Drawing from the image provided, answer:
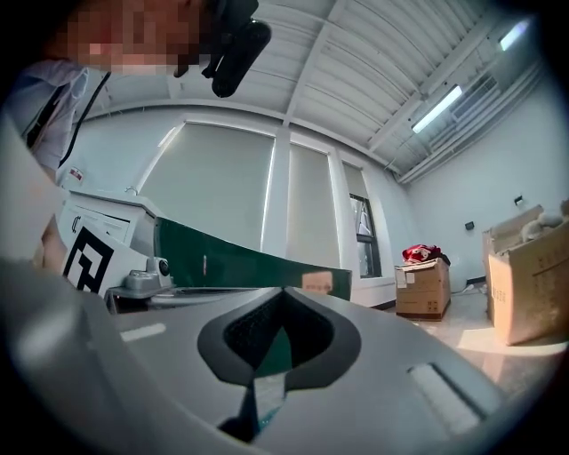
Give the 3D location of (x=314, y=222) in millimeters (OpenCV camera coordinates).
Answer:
(388, 6, 1707)

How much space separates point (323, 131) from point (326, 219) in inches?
60.79

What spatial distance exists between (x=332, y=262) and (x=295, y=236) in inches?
22.62

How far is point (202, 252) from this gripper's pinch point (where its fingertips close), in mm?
379

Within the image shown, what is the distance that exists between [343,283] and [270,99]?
8.347ft

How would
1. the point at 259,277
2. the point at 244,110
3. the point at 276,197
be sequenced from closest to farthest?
the point at 259,277 < the point at 276,197 < the point at 244,110

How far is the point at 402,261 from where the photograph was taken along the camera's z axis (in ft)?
5.519

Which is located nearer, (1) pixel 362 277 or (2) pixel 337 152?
(1) pixel 362 277

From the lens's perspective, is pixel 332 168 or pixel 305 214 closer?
pixel 305 214

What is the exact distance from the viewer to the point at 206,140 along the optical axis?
162.5 centimetres

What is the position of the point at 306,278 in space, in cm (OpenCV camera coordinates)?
(9.7, 24.5, 55.7)

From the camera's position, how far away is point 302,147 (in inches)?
86.40

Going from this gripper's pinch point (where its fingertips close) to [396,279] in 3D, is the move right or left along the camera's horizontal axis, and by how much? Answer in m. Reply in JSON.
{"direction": "right", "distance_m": 1.137}

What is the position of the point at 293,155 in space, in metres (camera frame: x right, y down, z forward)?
(0.159, -1.064, 2.045)

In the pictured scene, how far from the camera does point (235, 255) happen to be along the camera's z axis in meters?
0.439

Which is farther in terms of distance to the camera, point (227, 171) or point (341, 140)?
point (341, 140)

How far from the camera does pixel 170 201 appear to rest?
122.4 cm

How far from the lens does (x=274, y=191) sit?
1.503 m

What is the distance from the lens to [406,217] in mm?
2162

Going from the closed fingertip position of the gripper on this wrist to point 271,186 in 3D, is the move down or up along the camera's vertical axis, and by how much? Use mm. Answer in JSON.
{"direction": "up", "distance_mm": 466}

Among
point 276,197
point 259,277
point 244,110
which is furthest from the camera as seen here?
point 244,110

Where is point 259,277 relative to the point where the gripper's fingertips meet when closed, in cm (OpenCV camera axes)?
(-8.1, 14.5, 35.1)

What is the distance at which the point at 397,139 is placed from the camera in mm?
1983

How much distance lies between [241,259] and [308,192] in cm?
158.4

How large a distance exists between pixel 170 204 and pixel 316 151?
2.361 metres

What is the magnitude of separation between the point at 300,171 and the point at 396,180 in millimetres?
2484

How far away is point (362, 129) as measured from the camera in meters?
2.007
